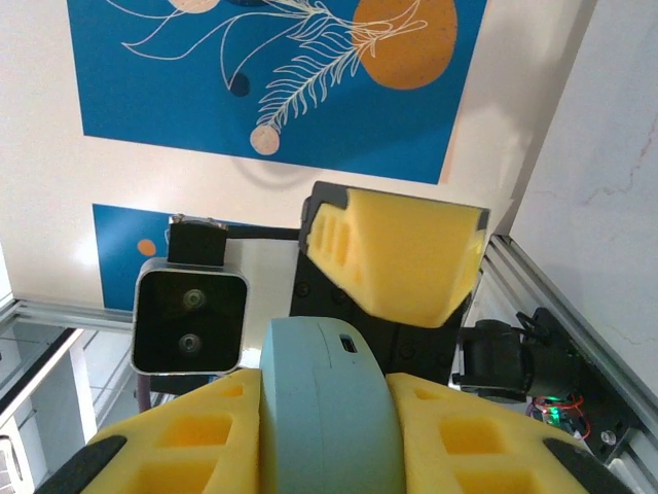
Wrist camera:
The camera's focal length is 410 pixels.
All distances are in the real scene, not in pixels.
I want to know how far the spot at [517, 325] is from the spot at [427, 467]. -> 632 millimetres
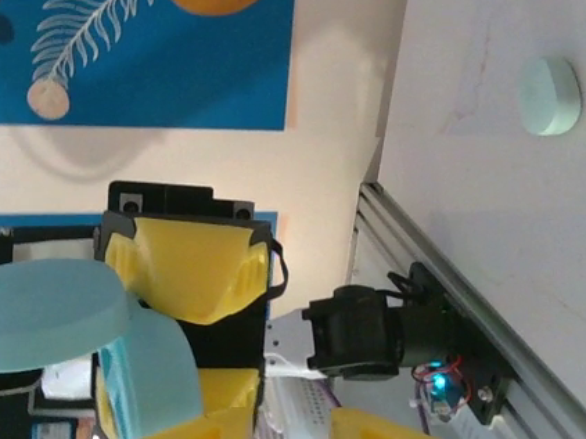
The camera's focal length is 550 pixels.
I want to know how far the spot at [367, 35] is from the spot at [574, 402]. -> 522 millimetres
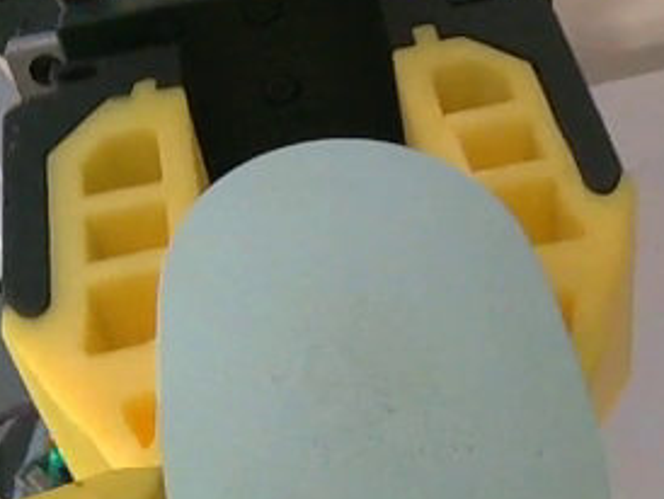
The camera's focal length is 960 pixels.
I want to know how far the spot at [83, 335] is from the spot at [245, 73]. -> 61 millimetres
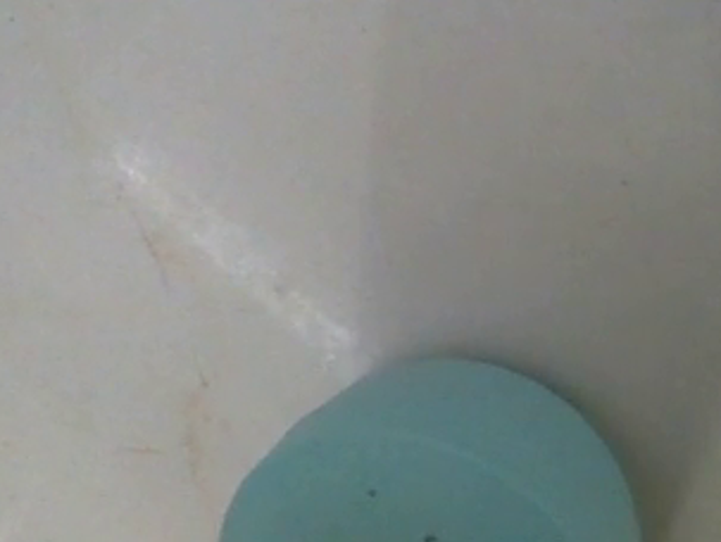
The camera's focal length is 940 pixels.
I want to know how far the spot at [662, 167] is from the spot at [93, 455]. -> 84 millimetres
